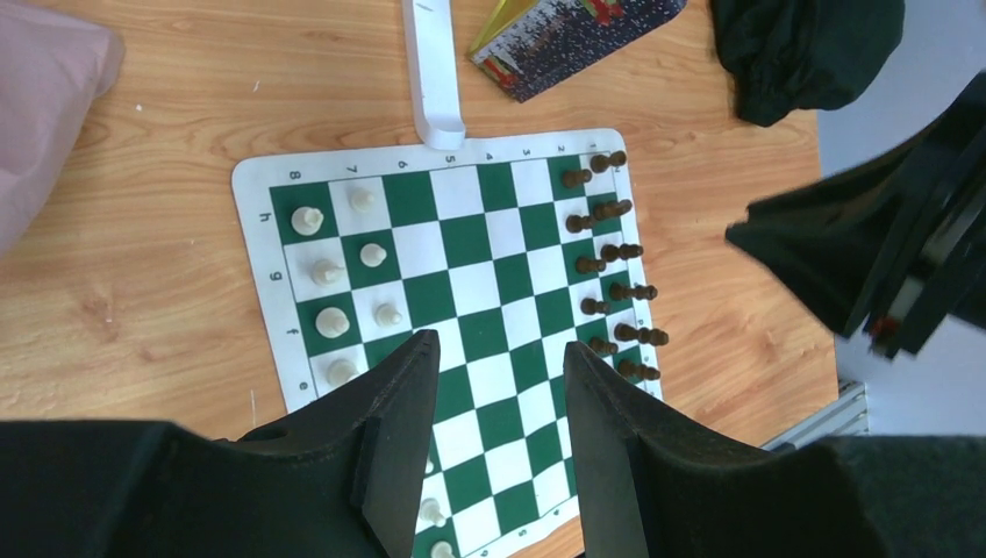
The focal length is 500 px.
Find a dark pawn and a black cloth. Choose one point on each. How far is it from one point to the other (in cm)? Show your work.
Dark pawn: at (593, 307), depth ≈ 43.9 cm
Black cloth: at (806, 49), depth ≈ 49.5 cm
Gap across the image ≈ 33.9 cm
Depth gap = 49.5 − 43.9 = 5.6 cm
Straight-line distance = √(gap across the image² + depth gap²) = √(33.9² + 5.6²) = 34.4 cm
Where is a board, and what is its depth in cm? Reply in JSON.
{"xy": [477, 278], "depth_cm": 39.2}
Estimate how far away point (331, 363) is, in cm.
33.5
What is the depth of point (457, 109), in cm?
36.2
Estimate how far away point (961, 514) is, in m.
0.030
